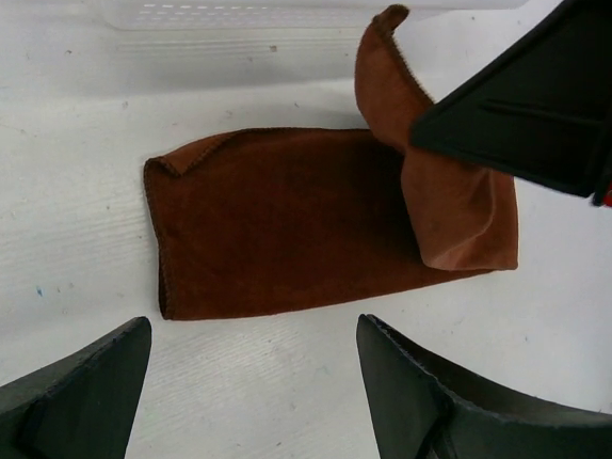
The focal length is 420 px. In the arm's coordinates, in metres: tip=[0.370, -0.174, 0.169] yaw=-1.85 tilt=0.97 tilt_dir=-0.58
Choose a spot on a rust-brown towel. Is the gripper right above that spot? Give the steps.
Rust-brown towel: pixel (286, 219)
Where the gripper would land: (175, 299)
Offset right in the picture ~ 0.084 m
Offset up in the picture ~ 0.060 m
Picture right, in the arm's axes = (cos(yaw), sin(yaw)) = (cos(-1.85), sin(-1.85)) = (-0.276, -0.961)
Picture up, in the arm's axes = (-sin(yaw), cos(yaw)) = (0.961, -0.276)
Move = offset right * picture right + offset up * picture up = 0.084 * (-0.276, -0.961) + 0.060 * (0.961, -0.276) = (0.034, -0.097) m
New position = tip + move = (0.370, -0.174) + (0.034, -0.097) = (0.404, -0.271) m
Distance to move = sqrt(0.034**2 + (-0.097)**2) = 0.103 m
Lined up (within 0.02 m)? 0.103 >= 0.02, so no
